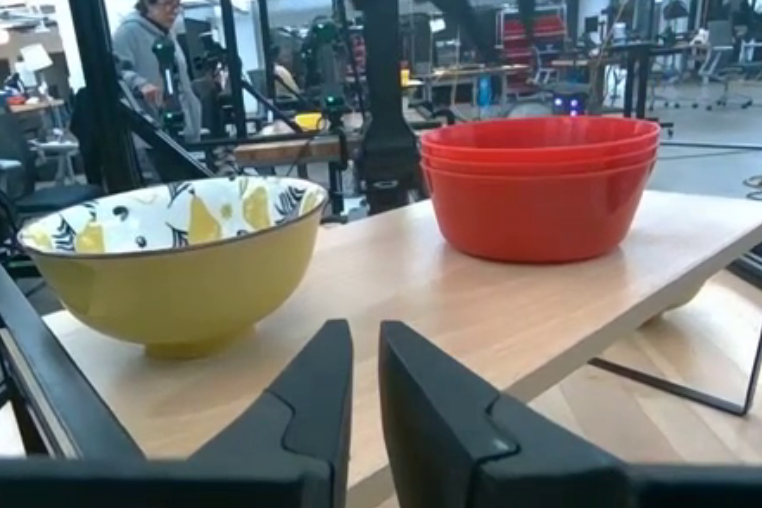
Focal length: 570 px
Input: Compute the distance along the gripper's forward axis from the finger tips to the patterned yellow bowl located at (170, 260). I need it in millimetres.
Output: Approximately 64 millimeters.
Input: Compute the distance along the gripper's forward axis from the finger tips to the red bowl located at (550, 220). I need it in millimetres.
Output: Approximately 159 millimeters.
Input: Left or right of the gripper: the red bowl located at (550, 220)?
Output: right
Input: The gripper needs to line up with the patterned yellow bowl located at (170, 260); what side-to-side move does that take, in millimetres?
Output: Something like 53 millimeters left.
